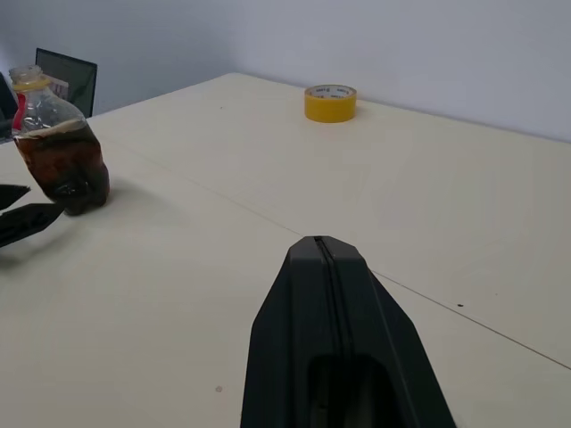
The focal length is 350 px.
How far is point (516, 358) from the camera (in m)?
0.23
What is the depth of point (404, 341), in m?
0.06
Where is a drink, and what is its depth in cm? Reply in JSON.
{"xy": [60, 165], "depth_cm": 34.7}
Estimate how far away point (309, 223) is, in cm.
35.2
